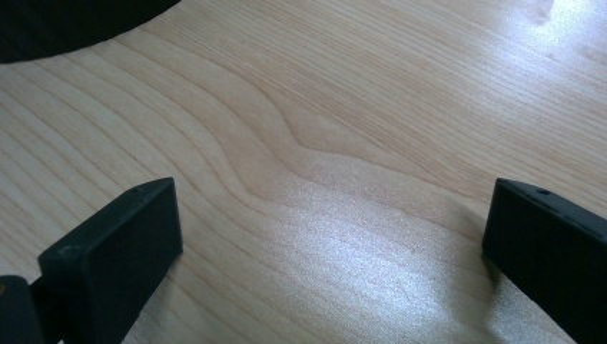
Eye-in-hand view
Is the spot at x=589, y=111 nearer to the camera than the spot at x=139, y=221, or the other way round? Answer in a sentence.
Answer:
The spot at x=139, y=221 is nearer the lens.
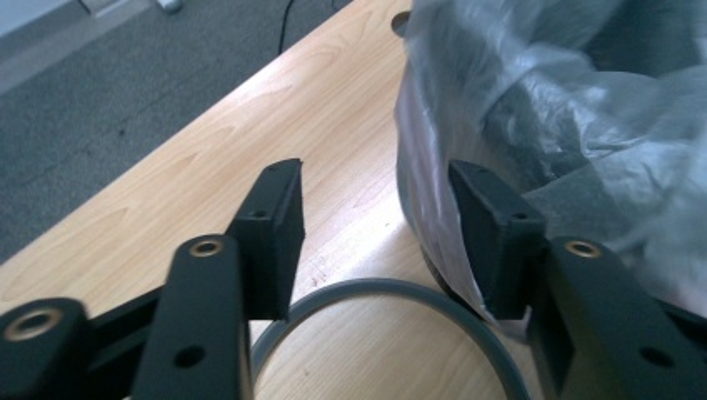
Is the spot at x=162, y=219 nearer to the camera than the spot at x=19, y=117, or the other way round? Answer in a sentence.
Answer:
The spot at x=162, y=219 is nearer the lens.
